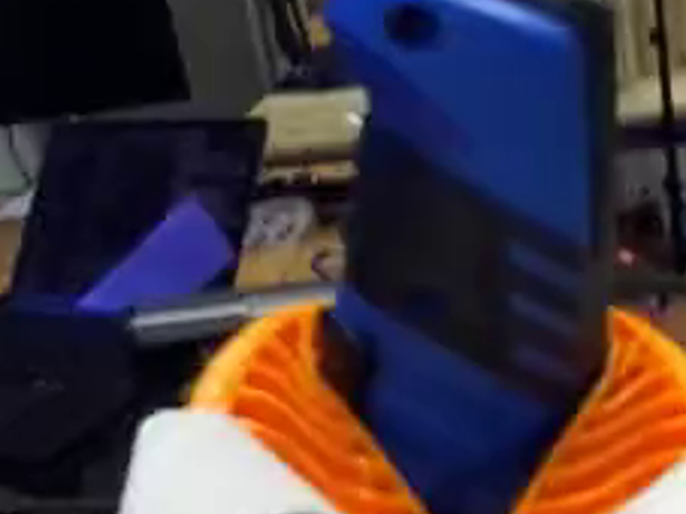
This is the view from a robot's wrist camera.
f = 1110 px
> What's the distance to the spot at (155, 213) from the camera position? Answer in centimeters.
Depth: 111.1cm.
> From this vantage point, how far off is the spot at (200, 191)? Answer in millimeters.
Its depth is about 1090mm.
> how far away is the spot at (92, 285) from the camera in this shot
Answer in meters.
Approximately 1.130m.
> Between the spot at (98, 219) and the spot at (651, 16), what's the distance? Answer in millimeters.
I get 1213mm.
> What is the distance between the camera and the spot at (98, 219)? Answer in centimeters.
It's roughly 114.4cm from the lens.
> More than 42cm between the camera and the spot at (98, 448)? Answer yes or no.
Yes.
